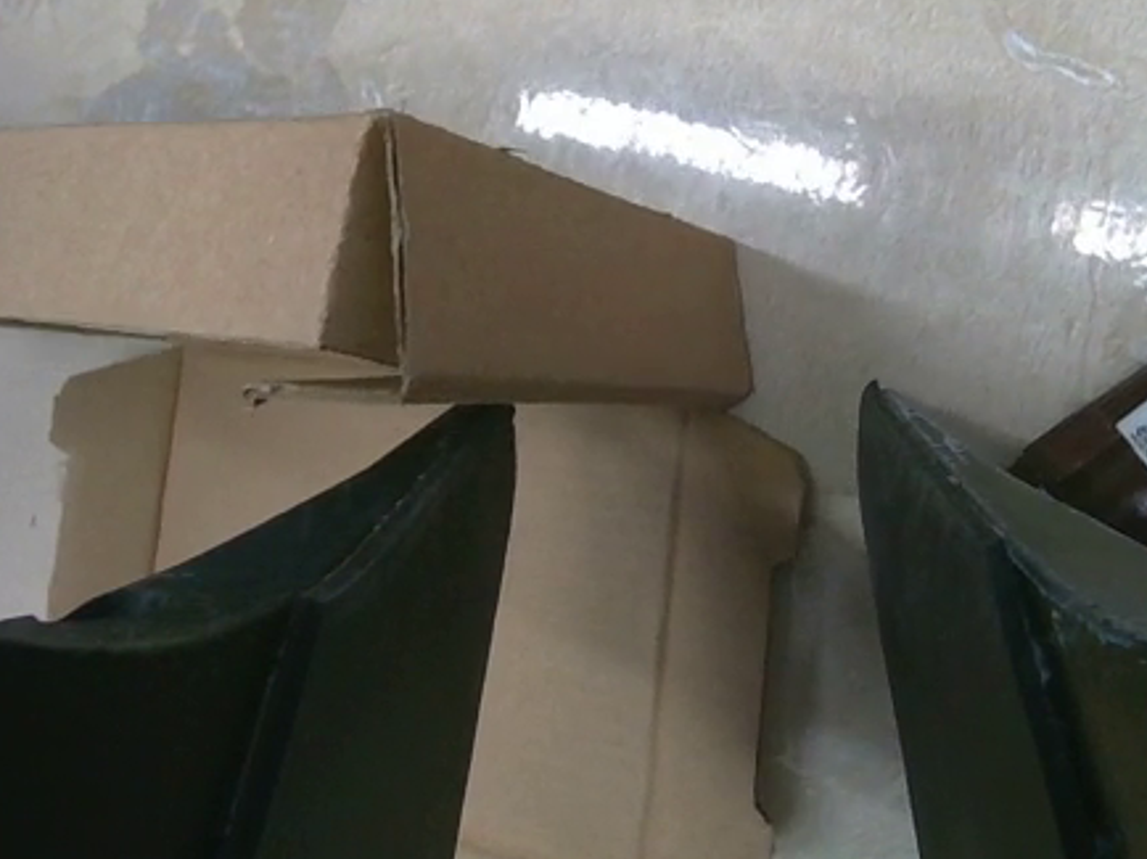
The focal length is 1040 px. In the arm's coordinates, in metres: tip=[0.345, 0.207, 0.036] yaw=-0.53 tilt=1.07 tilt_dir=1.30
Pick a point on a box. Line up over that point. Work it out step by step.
Box: at (347, 276)
Spot straight below the gripper: (679, 410)
Gap right in the picture ~ -0.003 m
Gap up in the picture ~ 0.011 m
Picture right, in the arm's axes = (cos(yaw), sin(yaw)) = (cos(-0.53), sin(-0.53)) = (0.863, -0.506)
Picture up, in the arm's axes = (-sin(yaw), cos(yaw)) = (0.506, 0.863)
Move = gap right * picture right + gap up * picture up = -0.003 * (0.863, -0.506) + 0.011 * (0.506, 0.863) = (0.003, 0.011) m
Goal = tip + move = (0.345, 0.207) + (0.003, 0.011) = (0.348, 0.218) m
Distance to move = sqrt(0.003**2 + 0.011**2) = 0.011 m
Lined up before moving (within 0.02 m)? 0.011 < 0.02, so yes
